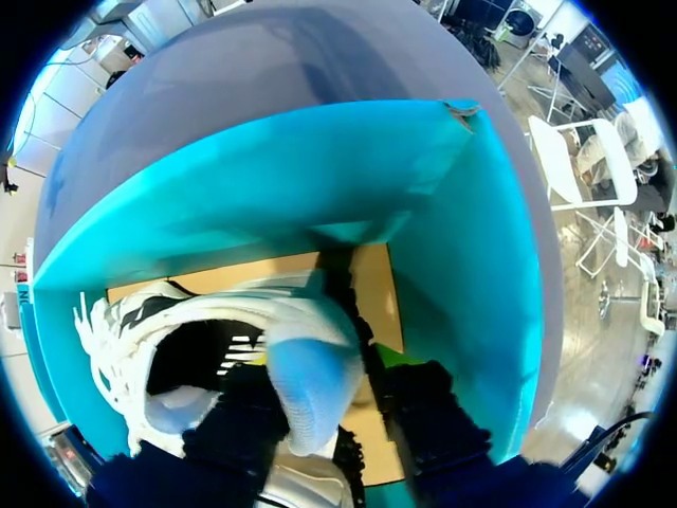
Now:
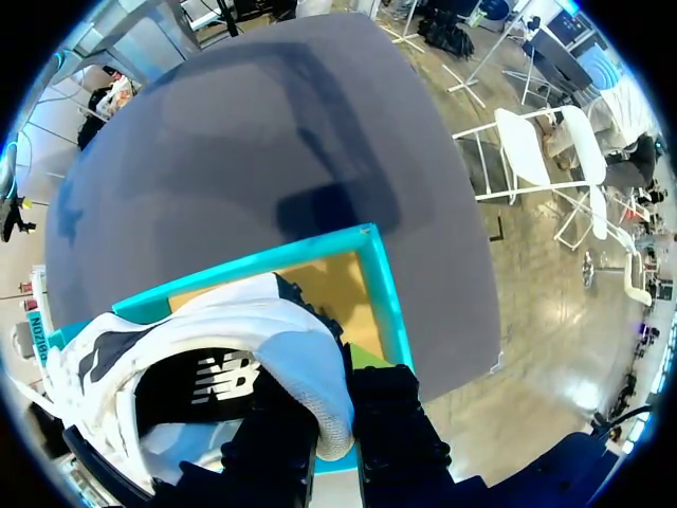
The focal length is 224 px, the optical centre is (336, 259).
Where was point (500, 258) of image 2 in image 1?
hidden
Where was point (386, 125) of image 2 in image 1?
[430, 76]
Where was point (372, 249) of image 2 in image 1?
[484, 188]
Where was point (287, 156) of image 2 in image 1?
[285, 95]
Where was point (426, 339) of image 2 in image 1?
hidden
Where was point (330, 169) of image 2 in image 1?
hidden
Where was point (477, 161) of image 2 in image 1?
hidden
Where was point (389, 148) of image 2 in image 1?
hidden
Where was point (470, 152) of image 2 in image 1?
hidden
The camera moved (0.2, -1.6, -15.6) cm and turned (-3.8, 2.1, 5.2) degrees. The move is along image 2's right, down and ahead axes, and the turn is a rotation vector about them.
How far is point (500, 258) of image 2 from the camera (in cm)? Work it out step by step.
Match in image 1: hidden, so can't triangulate
Depth ≈ 112.8 cm
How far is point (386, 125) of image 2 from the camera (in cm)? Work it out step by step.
Match in image 1: (430, 76)
Lens distortion: too large to triangulate
Depth ≈ 33.7 cm
